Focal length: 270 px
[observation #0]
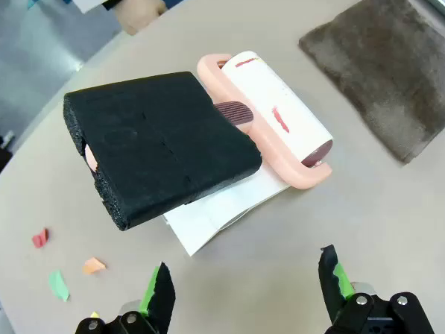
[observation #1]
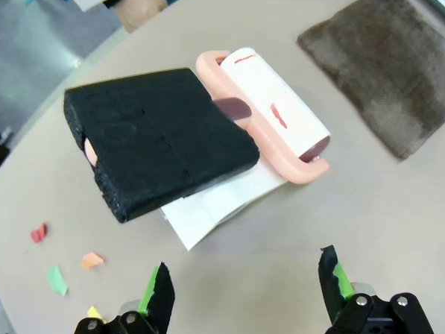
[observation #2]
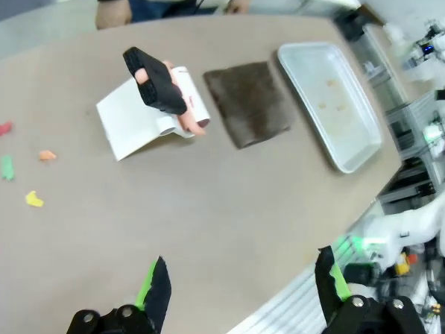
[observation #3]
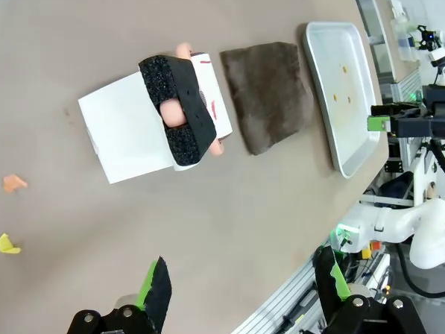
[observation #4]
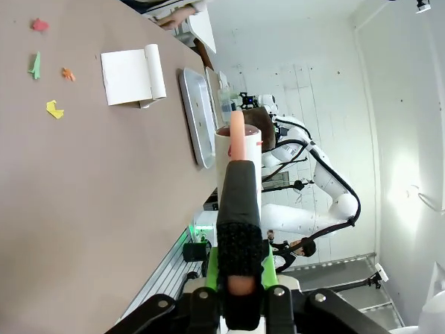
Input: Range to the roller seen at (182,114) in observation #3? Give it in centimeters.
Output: 18.3
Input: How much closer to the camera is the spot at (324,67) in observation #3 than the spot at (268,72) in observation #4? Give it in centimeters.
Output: 321.4
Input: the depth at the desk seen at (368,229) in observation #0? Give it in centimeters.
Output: 21.9
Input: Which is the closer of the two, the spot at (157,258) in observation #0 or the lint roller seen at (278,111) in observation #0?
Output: lint roller seen at (278,111) in observation #0
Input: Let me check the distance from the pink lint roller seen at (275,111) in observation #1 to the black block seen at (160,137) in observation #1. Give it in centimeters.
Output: 10.0
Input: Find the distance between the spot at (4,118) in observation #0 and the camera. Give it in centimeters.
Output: 132.2
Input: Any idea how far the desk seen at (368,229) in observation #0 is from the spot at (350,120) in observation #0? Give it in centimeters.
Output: 10.5
